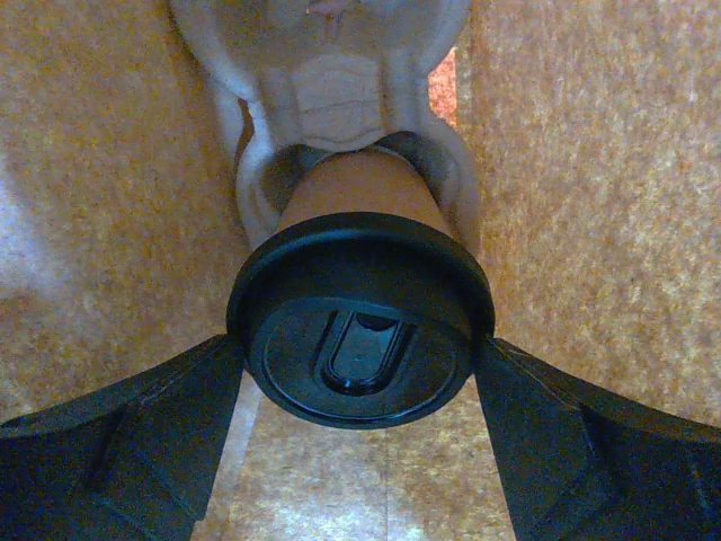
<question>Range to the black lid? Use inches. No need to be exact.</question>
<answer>5</answer>
